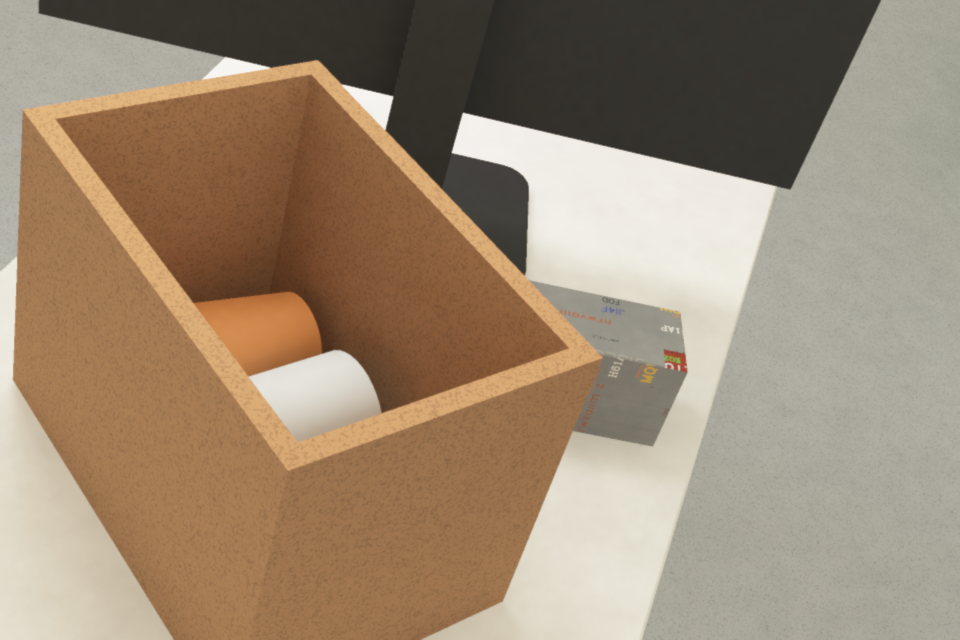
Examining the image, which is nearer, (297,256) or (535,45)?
(297,256)

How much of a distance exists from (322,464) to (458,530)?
0.513 ft

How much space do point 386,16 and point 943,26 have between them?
3.035 metres

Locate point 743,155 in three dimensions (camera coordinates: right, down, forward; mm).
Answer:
(213, -133, 1144)

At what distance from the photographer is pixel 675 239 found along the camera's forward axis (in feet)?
4.136

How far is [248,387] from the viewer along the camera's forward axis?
2.263ft

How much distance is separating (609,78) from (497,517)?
1.386 ft

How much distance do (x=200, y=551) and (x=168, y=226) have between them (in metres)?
0.250

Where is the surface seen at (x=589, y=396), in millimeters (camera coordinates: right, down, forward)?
(79, 55, 1020)

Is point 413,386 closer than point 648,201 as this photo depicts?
Yes

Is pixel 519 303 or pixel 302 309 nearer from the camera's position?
pixel 519 303

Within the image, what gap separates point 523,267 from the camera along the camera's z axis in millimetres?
1161

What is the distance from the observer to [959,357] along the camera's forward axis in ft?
8.741

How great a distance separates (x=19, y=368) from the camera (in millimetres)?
933

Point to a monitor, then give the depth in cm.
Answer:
[545,75], 110.4 cm

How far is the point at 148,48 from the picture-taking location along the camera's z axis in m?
2.778

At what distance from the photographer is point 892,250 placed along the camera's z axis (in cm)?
288.5

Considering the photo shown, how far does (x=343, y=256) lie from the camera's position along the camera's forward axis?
0.935m
